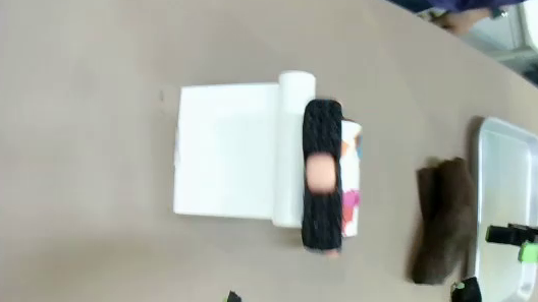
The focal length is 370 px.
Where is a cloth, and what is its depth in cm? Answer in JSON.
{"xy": [445, 220], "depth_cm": 45.4}
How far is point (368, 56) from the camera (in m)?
0.404
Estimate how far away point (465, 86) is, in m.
0.523
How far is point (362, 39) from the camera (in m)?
0.400
